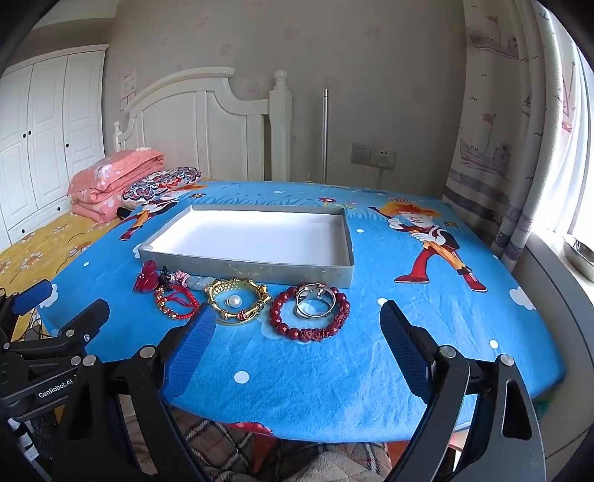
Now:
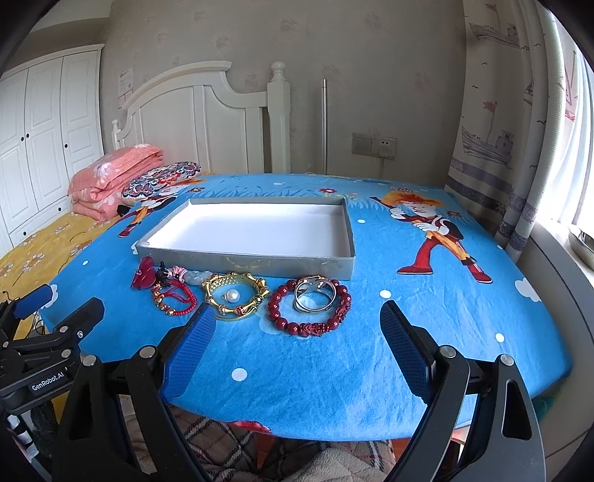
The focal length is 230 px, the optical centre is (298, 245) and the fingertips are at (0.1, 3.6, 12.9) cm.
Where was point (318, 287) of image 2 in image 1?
[318, 294]
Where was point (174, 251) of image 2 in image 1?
[176, 256]
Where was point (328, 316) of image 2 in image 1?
[328, 322]
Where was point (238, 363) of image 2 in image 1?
[240, 367]
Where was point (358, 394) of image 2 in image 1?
[356, 397]
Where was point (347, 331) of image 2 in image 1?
[345, 337]
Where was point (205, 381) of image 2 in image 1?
[208, 384]
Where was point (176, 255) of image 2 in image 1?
[178, 260]
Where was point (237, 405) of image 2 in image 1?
[239, 407]
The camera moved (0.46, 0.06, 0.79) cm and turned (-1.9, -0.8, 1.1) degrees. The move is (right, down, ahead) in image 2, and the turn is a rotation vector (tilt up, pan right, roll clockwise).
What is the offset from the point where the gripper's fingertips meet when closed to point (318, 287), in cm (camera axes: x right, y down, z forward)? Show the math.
In image 1: (318, 294)
Lens distortion: small
Corrected for the turn = (318, 294) rotated by (1.9, 0.8, -1.1) degrees = (322, 286)
Disparity in x = 322 - 318 = 4 px, too small to triangulate
Depth ~ 23.6 cm
Right of the camera = (x - centre x) * depth / focal length = (318 - 298) * 23.6 / 230 = 2.1 cm
Down from the camera = (y - centre y) * depth / focal length = (287 - 245) * 23.6 / 230 = 4.3 cm
From the fingertips = (right, down, depth) - fingertips = (2.1, 4.3, 23.6) - (0.1, 3.6, 12.9) = (2.0, 0.7, 10.7) cm
Between the fingers? no
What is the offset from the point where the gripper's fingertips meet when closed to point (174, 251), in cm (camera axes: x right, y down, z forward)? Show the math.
In image 1: (176, 256)
Lens distortion: too large to triangulate
Depth ~ 25.2 cm
Right of the camera ~ -15.3 cm
Down from the camera ~ 0.8 cm
From the fingertips = (right, down, depth) - fingertips = (-15.3, 0.8, 25.2) - (0.1, 3.6, 12.9) = (-15.4, -2.8, 12.3) cm
Between the fingers? no
